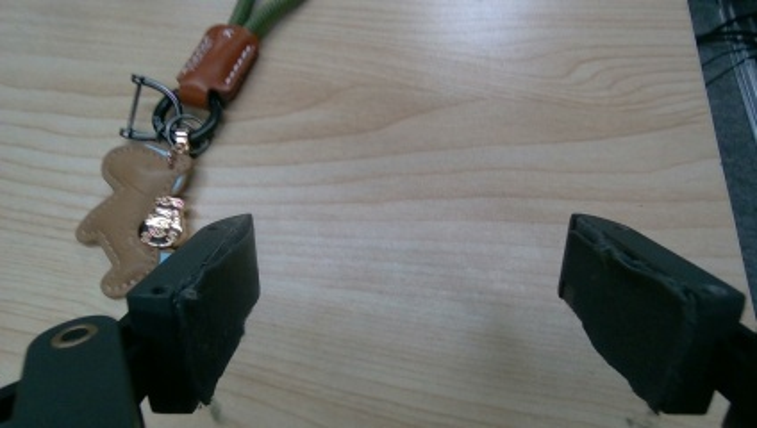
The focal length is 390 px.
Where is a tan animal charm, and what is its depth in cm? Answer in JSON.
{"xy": [145, 173], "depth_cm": 14.2}
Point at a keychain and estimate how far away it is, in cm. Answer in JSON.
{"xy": [133, 225], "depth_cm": 13.6}
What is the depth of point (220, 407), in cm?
11.7
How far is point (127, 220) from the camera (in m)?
0.14
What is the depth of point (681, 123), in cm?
14.9
